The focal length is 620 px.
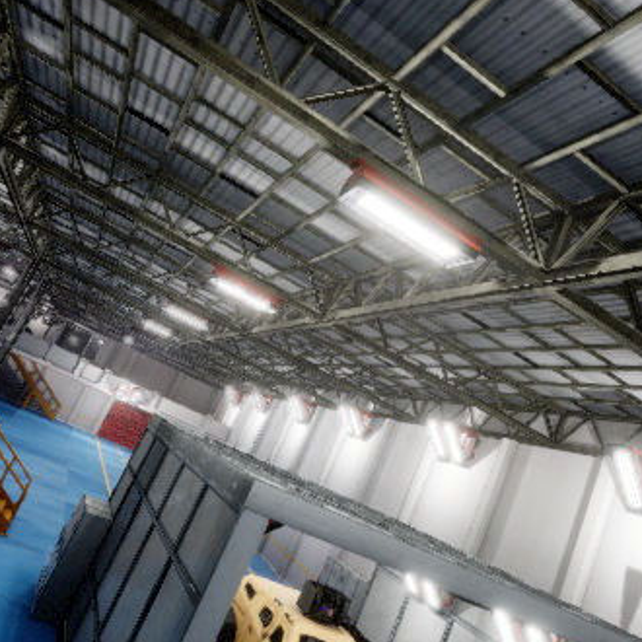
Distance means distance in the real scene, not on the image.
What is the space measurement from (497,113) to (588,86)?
3.80 ft

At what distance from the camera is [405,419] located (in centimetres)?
2486

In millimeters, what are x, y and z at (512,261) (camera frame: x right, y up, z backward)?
(2322, 713, -7310)

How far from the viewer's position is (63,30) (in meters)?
9.40

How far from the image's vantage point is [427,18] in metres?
5.96

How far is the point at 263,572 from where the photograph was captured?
90.7ft

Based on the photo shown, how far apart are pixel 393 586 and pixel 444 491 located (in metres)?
4.27

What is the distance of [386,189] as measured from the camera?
21.3ft

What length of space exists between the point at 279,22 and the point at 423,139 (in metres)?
2.23

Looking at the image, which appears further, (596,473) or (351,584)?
(351,584)

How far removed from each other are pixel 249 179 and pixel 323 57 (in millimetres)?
4753

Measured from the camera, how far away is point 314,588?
1222 centimetres

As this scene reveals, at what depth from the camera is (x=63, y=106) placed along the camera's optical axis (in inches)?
490

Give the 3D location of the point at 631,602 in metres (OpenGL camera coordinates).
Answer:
(6.56, -5.92, -12.68)

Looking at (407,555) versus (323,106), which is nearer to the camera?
(407,555)

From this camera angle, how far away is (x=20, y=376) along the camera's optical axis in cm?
5387

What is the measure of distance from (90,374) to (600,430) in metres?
37.2

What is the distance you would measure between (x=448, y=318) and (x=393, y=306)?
3.29 metres

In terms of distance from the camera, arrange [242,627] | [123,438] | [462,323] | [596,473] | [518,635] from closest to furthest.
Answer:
[518,635]
[242,627]
[462,323]
[596,473]
[123,438]

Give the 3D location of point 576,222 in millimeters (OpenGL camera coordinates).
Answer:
(3285, 1254, -7707)

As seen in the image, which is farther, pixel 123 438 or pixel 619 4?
pixel 123 438

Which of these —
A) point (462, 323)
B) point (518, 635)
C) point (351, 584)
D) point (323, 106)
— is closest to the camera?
point (323, 106)

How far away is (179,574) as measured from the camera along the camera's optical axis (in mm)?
7628
